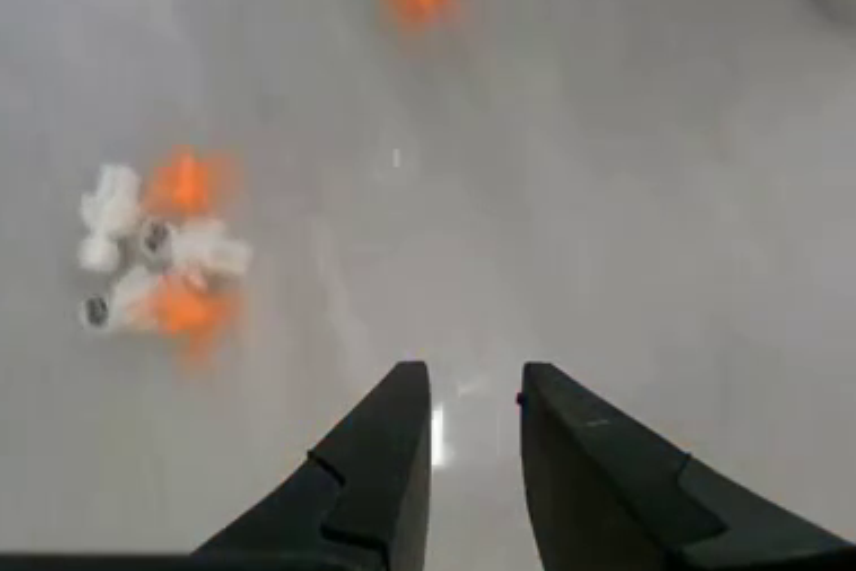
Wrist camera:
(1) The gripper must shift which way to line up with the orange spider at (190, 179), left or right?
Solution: left
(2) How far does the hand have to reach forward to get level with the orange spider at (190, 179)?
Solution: 13.7 cm
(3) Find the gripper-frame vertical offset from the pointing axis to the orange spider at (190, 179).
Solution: up by 0.4 cm
